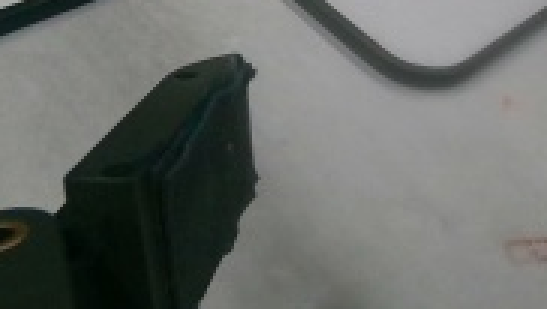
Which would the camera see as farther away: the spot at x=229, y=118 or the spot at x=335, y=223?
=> spot at x=335, y=223
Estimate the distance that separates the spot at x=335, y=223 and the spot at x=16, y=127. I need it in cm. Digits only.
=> 7.3
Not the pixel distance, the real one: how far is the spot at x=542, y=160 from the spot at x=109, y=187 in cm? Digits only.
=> 12.5
